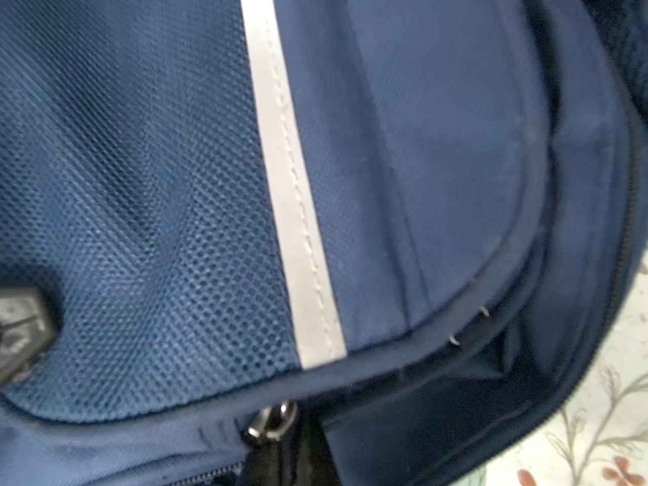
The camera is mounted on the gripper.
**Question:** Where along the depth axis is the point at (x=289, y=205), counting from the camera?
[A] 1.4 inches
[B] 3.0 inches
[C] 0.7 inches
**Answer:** [B]

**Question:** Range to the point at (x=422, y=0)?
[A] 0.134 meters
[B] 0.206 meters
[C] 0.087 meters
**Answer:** [C]

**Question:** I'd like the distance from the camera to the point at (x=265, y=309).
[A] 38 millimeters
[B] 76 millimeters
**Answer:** [B]

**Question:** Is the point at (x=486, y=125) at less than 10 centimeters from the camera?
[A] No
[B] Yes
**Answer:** [B]

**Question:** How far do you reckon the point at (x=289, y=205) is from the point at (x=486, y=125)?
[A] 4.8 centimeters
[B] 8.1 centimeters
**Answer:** [A]

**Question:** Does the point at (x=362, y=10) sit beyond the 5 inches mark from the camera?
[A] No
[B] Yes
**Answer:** [A]

